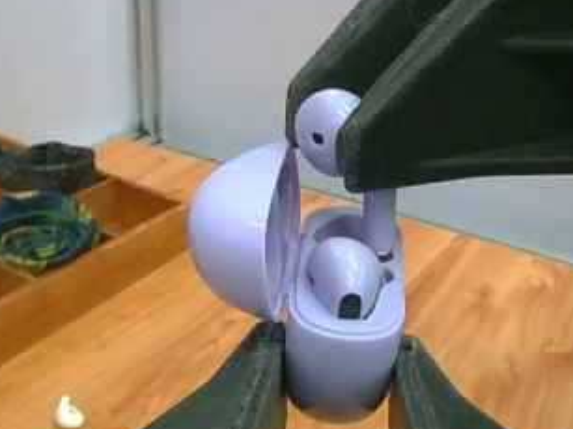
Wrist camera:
So the gripper opens to 1.3 inches. Is the white earbud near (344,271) too wide for it? Return JSON. -> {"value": false}
In the camera view, which way is the lilac charging case near (249,239) from the white earbud: left or right? Return JSON. -> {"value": "left"}
